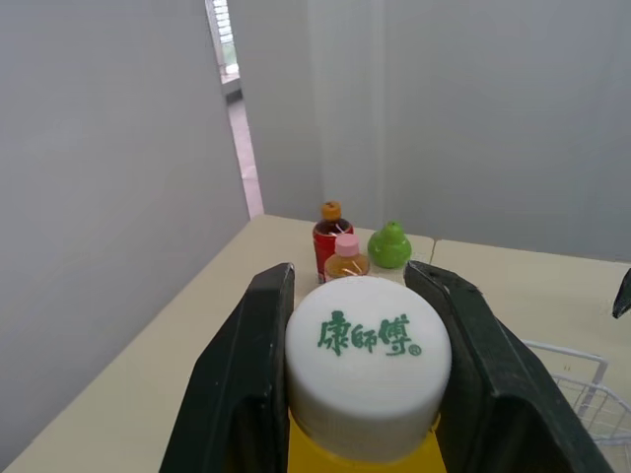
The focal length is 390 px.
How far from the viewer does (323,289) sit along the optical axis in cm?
8.2

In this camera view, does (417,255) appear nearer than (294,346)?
No

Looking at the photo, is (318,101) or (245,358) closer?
(245,358)

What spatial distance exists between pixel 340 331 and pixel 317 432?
18 mm

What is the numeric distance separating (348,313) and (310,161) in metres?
0.877

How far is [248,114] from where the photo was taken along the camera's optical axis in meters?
0.924

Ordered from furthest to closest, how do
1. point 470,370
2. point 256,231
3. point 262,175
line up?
point 262,175 > point 256,231 > point 470,370

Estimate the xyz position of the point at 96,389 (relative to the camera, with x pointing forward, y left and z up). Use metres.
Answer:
(0.524, 0.302, -0.210)

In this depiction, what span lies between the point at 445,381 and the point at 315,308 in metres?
0.027

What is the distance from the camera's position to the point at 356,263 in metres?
0.495

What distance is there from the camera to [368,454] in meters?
0.069

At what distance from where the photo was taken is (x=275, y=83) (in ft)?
2.807

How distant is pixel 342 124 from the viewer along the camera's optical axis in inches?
38.98

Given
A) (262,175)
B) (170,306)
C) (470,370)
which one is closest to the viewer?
(470,370)

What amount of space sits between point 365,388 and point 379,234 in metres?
0.582

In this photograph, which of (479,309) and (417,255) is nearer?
(479,309)

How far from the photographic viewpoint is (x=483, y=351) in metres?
0.063

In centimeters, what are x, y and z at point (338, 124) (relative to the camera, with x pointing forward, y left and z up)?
(96.3, -5.4, 27.8)

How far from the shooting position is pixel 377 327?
2.86 inches

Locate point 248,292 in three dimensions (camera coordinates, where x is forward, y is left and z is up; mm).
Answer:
(79, 14, -11)

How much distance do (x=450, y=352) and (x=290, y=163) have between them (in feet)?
2.995

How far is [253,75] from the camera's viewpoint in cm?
86.5

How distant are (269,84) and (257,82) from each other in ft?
0.097
